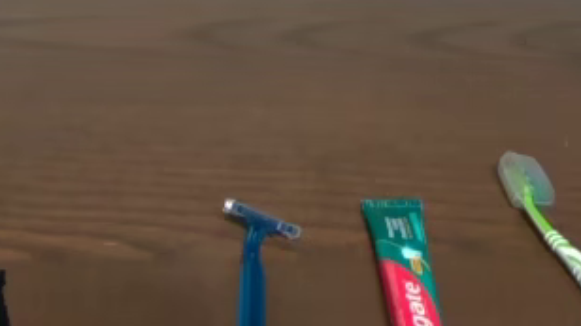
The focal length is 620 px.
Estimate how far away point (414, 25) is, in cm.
56.9
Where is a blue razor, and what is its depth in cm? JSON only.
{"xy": [261, 223], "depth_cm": 33.9}
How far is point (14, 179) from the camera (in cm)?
36.5
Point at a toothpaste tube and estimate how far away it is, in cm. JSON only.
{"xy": [391, 213], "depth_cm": 34.1}
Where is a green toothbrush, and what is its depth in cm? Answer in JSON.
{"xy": [525, 181], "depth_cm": 36.6}
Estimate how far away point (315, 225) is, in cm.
34.5
